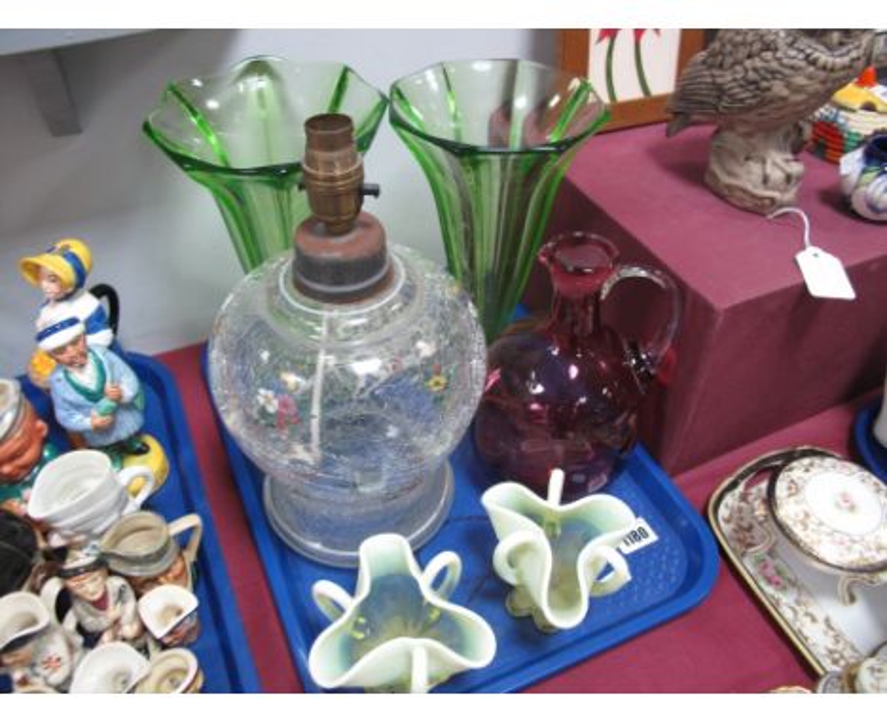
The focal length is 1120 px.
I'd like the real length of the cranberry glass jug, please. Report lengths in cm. 19.7 centimeters
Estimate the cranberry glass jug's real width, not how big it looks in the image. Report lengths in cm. 12.4 centimeters
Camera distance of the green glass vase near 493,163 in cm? 82.3 centimeters
